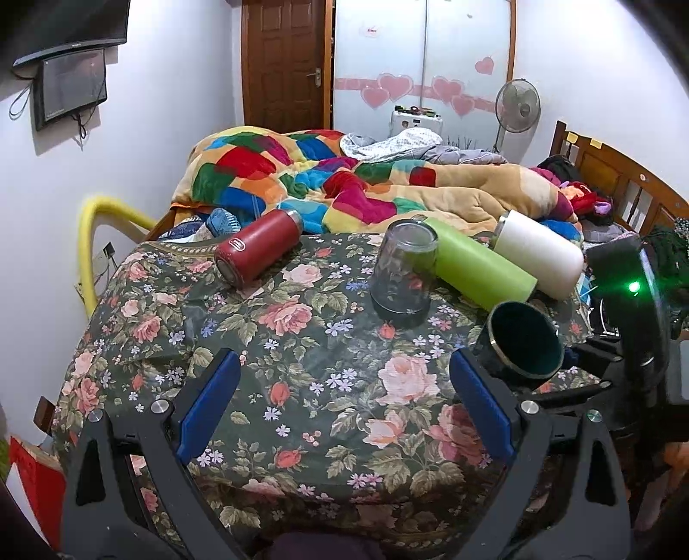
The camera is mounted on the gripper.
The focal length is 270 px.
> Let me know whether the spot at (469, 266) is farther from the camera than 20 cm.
yes
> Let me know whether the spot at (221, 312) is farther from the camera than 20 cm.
yes
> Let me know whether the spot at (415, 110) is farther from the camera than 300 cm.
no
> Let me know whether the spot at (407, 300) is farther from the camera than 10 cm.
yes
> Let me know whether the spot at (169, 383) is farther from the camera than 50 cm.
no
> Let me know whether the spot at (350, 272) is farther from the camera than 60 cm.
no
